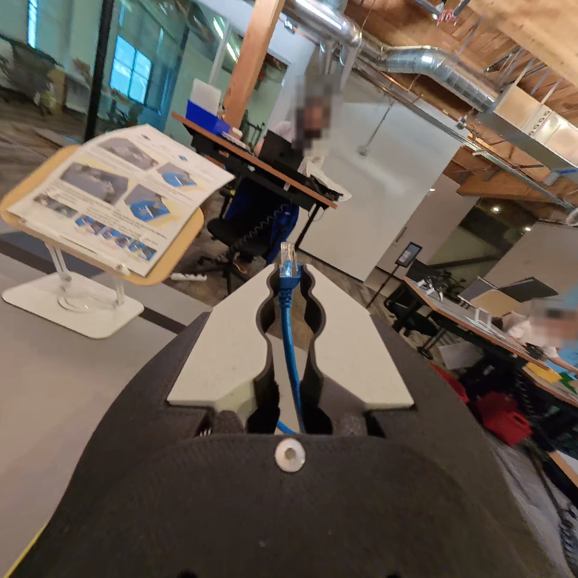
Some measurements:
Query: Now find how far the surface at 417,250 is from the surface at 244,499. I need it in feet. Reply in plain English.
Result: As the crow flies, the surface at 244,499 to the surface at 417,250 is 10.9 feet.
Query: Please tell me the depth of the surface at 417,250 as seen from the camera. I need it in feet. Reply in plain English.
Result: In camera coordinates, the surface at 417,250 has a depth of 9.7 feet.
Query: Which one is closer up, the surface at 1,522 or the surface at 538,505? Reply in plain English.
Result: In the comparison between the surface at 1,522 and the surface at 538,505, the closer to the camera is the surface at 1,522.
Query: What distance separates the surface at 235,248 from the camera? I need it in feet. Reply in plain English.
Result: The range from the camera to the surface at 235,248 is 6.1 feet.
